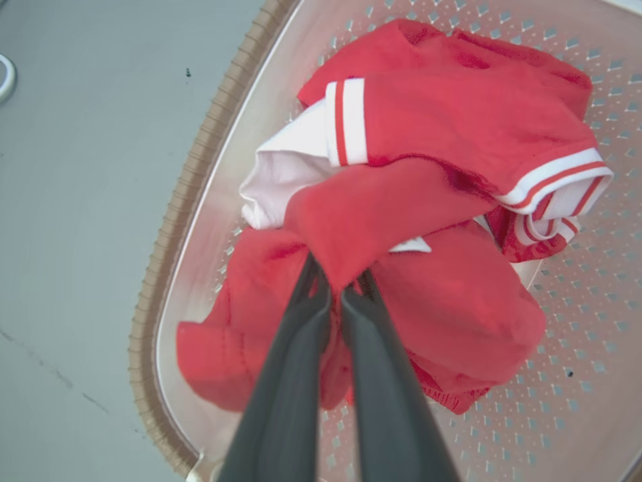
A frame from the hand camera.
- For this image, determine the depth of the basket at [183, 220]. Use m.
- 0.19 metres
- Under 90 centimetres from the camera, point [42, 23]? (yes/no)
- yes
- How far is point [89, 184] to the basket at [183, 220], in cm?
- 27 centimetres
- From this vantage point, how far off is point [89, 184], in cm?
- 38 centimetres
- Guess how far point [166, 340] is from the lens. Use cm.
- 19 centimetres
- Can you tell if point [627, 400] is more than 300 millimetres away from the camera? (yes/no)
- no
